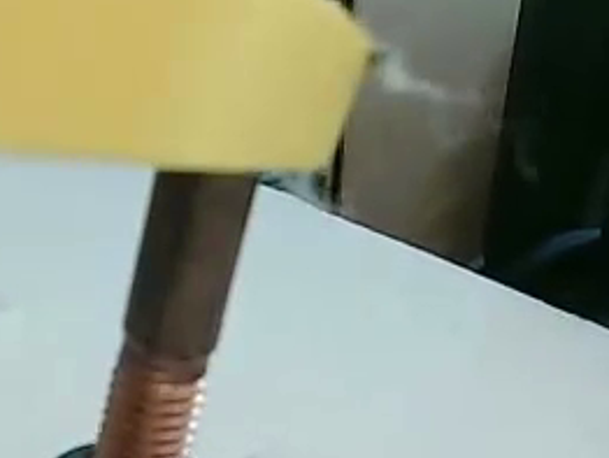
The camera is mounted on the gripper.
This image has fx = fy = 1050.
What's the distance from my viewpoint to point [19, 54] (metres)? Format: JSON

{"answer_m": 0.064}

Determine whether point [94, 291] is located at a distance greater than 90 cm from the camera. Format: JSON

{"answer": false}

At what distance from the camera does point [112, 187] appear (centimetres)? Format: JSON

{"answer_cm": 53.0}

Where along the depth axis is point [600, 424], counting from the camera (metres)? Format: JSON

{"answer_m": 0.407}

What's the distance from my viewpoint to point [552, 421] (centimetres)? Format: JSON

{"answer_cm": 40.2}

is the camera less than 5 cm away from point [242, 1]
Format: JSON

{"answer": false}

